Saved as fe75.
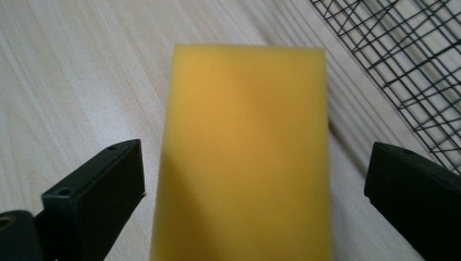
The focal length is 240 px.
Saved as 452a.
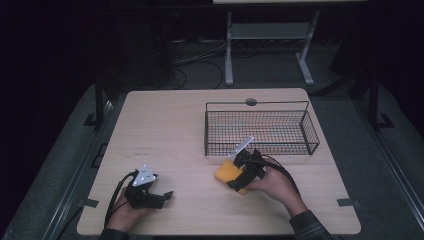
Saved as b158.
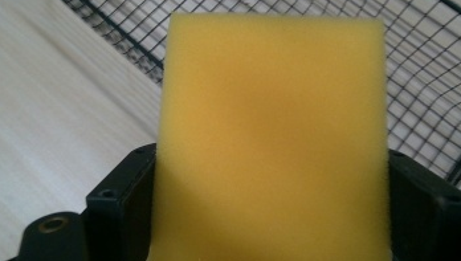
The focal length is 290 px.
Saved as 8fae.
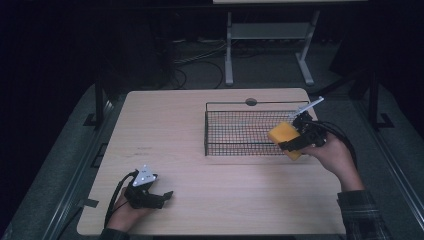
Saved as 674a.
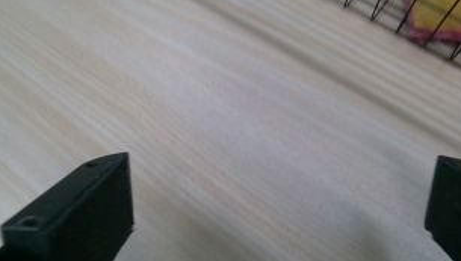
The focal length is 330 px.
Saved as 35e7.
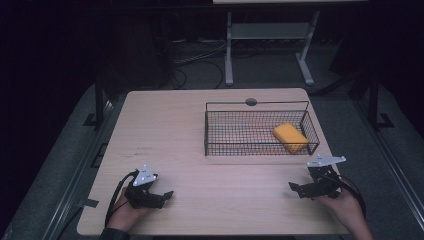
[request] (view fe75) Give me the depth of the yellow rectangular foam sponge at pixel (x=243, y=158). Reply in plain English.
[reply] The yellow rectangular foam sponge at pixel (x=243, y=158) sits about 3.8 in away.
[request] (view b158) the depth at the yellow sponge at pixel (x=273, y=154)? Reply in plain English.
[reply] I'd estimate 2.9 in.
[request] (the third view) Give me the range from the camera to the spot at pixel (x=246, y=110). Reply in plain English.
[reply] The depth is 3.0 in.
